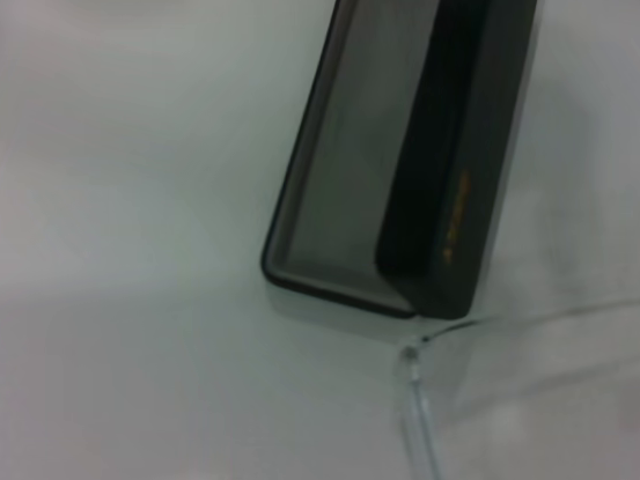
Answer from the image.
Along the viewing direction, how far away is the spot at pixel column 212, row 356?
around 28.3 cm
How far off is the spot at pixel column 87, row 266 from whoever took this picture?
around 29.0 cm
How far from the camera would you say the spot at pixel column 240, row 53 is?
around 31.3 cm
distance from camera to the spot at pixel column 182, row 68?
around 31.0 cm
What is the range offset of the spot at pixel column 626, row 35 behind the spot at pixel column 35, row 473?
around 5.9 cm
Please verify whether the lens is less than 50 cm from the spot at pixel column 255, row 42.
yes
